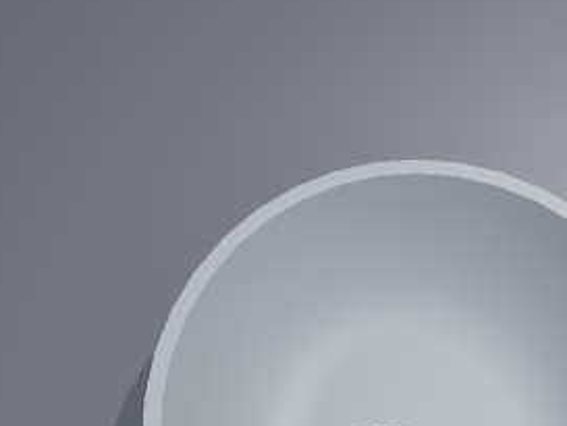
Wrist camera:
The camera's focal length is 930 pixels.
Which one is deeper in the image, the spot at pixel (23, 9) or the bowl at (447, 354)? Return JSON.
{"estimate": "spot at pixel (23, 9)"}

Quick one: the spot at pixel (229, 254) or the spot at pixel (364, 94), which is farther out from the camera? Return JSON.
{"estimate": "spot at pixel (364, 94)"}

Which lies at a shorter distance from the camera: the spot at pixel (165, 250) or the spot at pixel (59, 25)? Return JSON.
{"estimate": "spot at pixel (165, 250)"}

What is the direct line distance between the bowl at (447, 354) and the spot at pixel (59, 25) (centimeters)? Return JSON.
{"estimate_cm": 12.4}

